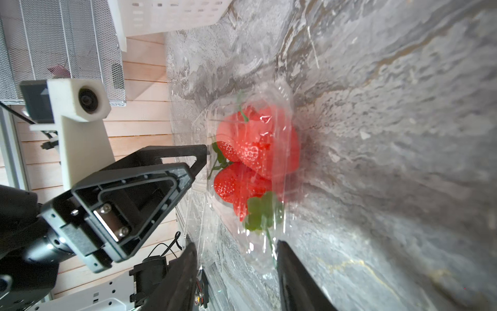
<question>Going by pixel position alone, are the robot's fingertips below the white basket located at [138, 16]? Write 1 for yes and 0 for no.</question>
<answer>1</answer>
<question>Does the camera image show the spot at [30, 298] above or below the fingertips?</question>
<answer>below</answer>
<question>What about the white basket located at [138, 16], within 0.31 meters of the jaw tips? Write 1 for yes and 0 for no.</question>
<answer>1</answer>
